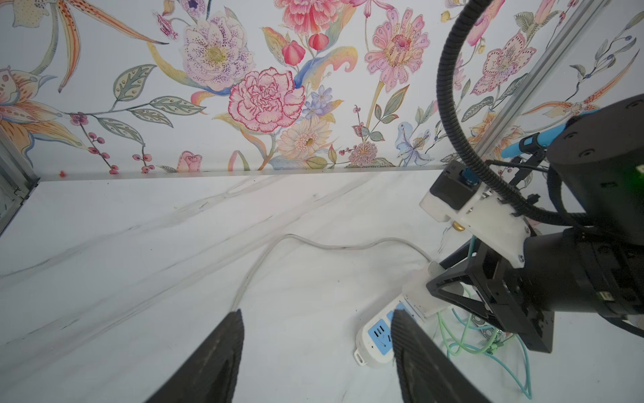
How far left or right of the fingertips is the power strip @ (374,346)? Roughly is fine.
Right 0.08 metres
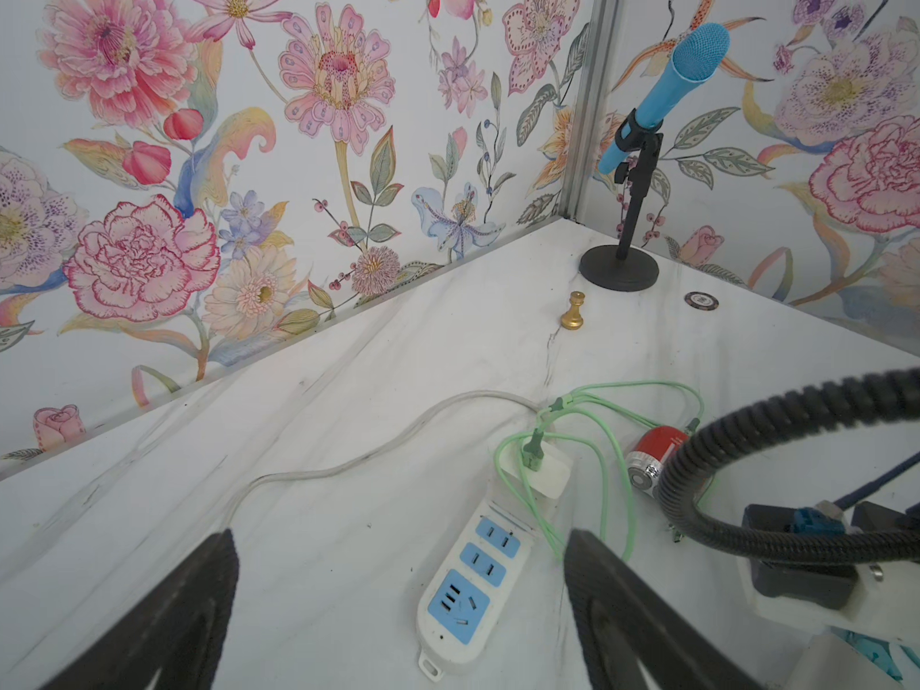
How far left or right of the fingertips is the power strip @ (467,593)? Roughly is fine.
Right 0.05 metres
